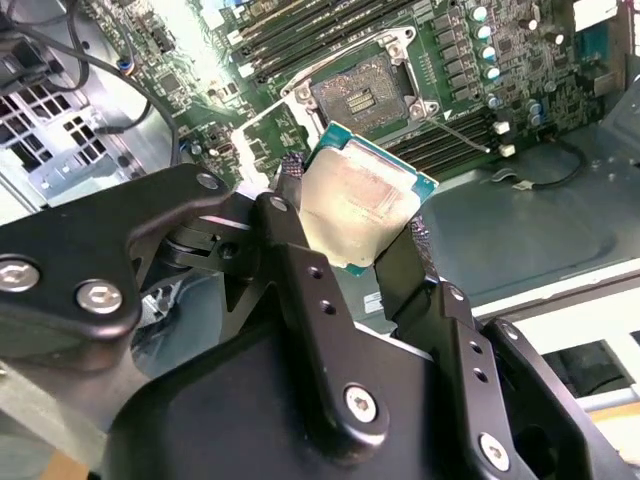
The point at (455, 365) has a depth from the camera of 8.5 cm.
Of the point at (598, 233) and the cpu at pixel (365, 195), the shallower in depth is the cpu at pixel (365, 195).
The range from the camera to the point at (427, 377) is 8.6 cm.
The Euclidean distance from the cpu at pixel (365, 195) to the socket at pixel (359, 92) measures 17.5 cm.
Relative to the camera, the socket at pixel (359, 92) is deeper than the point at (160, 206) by 20.2 cm.
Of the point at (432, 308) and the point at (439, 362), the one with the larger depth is the point at (432, 308).
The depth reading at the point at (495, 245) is 25.4 cm.
